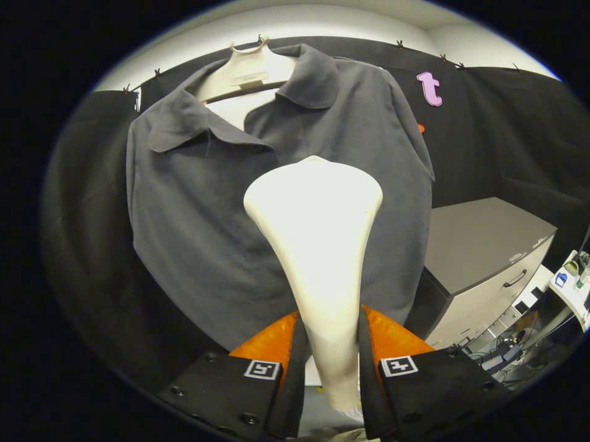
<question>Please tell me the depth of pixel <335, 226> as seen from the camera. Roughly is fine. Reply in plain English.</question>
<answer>It's 121 mm away.</answer>
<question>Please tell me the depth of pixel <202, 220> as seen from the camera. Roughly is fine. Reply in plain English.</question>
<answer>It's 256 mm away.</answer>
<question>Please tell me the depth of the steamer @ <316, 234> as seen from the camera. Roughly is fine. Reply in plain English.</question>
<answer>It's 120 mm away.</answer>
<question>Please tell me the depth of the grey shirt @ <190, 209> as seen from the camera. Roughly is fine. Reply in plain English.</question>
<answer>It's 250 mm away.</answer>
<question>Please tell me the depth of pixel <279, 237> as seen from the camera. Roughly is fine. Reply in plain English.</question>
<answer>It's 125 mm away.</answer>
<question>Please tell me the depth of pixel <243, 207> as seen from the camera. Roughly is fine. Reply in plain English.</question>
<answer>It's 255 mm away.</answer>
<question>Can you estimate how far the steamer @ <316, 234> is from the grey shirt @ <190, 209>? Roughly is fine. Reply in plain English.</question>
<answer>Roughly 206 mm in a straight line.</answer>
